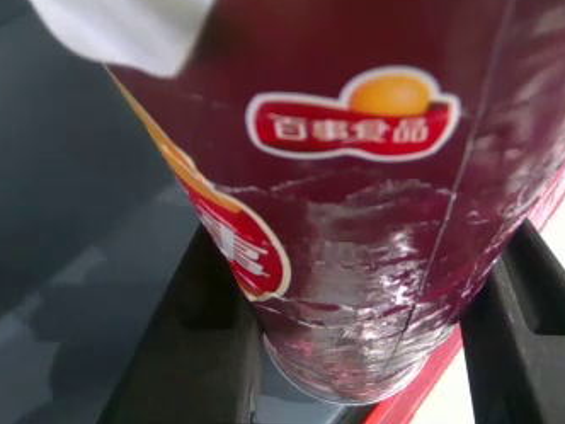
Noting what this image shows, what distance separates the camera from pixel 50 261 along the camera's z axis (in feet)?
0.802

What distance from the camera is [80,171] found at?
26.9 centimetres

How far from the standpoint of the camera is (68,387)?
0.220 m

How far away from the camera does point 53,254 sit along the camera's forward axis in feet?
0.807

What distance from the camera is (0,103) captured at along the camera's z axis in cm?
28.1

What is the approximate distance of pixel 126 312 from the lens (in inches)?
9.38

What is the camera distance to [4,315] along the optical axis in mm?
230

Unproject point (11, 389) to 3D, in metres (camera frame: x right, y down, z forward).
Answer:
(-0.102, 0.067, 0.216)

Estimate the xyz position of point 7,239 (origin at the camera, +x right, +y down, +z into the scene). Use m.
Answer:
(-0.118, 0.012, 0.246)

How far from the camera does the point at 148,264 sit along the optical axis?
0.250m

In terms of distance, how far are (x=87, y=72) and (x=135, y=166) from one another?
0.066 metres

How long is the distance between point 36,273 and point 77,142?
0.231 ft

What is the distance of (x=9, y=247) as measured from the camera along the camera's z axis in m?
0.244

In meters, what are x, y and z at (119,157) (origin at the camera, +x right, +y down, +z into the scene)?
(-0.079, -0.027, 0.276)
